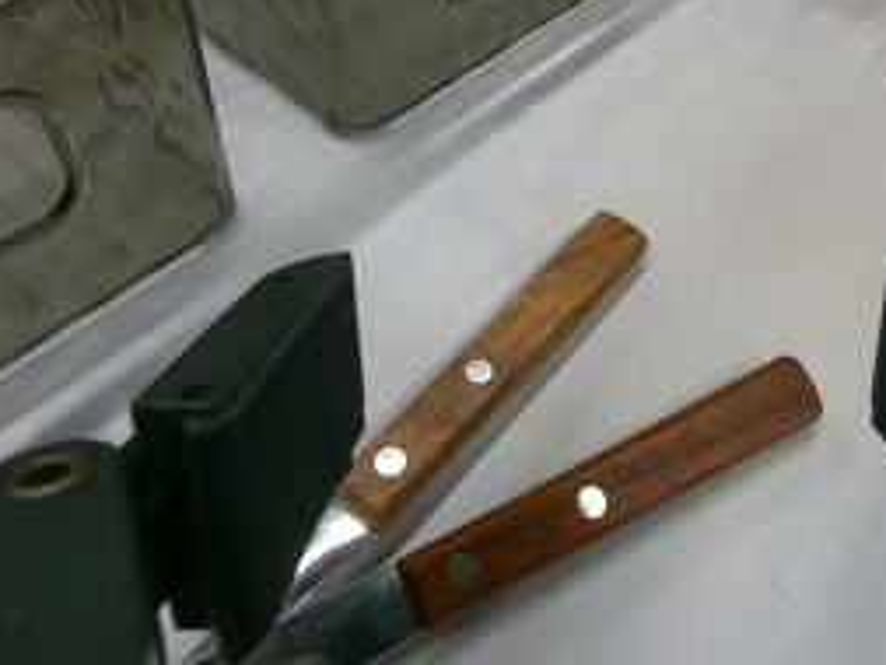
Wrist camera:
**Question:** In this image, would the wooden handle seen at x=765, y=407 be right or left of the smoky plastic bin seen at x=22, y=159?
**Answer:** right

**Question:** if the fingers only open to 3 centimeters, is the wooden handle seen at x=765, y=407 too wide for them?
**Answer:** no

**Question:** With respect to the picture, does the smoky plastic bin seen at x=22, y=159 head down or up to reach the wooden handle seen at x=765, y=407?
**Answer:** down

